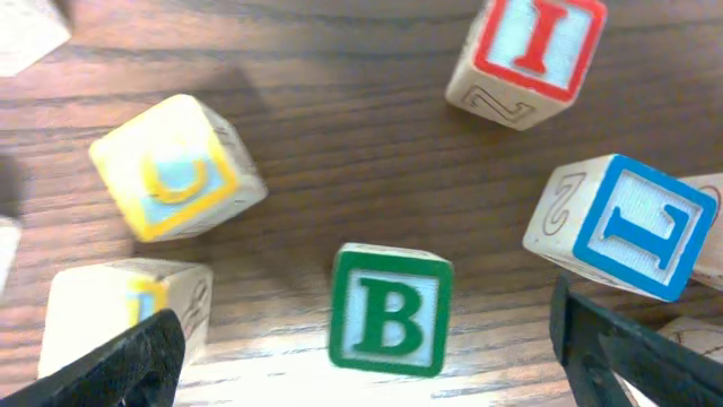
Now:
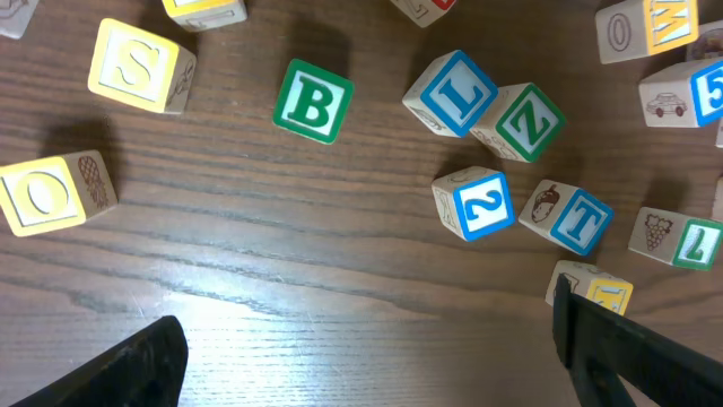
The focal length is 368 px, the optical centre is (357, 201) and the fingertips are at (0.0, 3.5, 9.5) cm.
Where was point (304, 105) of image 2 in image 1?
[376, 324]
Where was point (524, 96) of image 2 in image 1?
out of view
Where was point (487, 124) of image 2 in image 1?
[713, 260]
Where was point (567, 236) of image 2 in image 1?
out of view
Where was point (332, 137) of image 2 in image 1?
[437, 366]
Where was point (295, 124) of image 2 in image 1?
[369, 361]
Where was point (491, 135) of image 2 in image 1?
[719, 273]
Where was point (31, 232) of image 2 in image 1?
out of view
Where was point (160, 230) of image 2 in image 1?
out of view
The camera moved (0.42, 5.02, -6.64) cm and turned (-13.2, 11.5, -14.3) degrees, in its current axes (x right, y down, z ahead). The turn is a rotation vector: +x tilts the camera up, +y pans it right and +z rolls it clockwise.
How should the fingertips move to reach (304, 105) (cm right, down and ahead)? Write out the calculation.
In image 1: (376, 324)
Lens distortion: small
Without the rotation = (376, 324) rotated by (13.2, -11.5, 14.3) degrees = (283, 229)
Disparity in y = 229 − 105 = 124 px
Pixels from centre = 229 − 201 = 28 px
Depth = (focal length × move down − pixels from centre × move ahead) / disparity = (368 × 5.02 − 28 × (-6.64)) / 124 = (1847.36 − (-185.92)) / 124 = 2033.28 / 124 = 16.4 cm
Right of the camera = (x − centre x) × depth / focal length = (304 − 357) × 16.4 / 368 = -2.4 cm
Down from the camera = (y − centre y) × depth / focal length = (105 − 201) × 16.4 / 368 = -4.3 cm
From the fingertips = (right, down, depth) − fingertips = (-2.4, -4.3, 16.4) − (0.0, 3.5, 9.5) = (-2.4, -7.8, 6.9) cm
Between the fingers? no
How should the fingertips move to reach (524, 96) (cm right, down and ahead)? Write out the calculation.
In image 1: out of view, so can't triangulate
Depth ≈ 17.9 cm
Right of the camera = (x − centre x) × depth / focal length = (524 − 357) × 17.9 / 368 = 8.1 cm
Down from the camera = (y − centre y) × depth / focal length = (96 − 201) × 17.9 / 368 = -5.1 cm
From the fingertips = (right, down, depth) − fingertips = (8.1, -5.1, 17.9) − (0.0, 3.5, 9.5) = (8.1, -8.6, 8.4) cm
Between the fingers? no
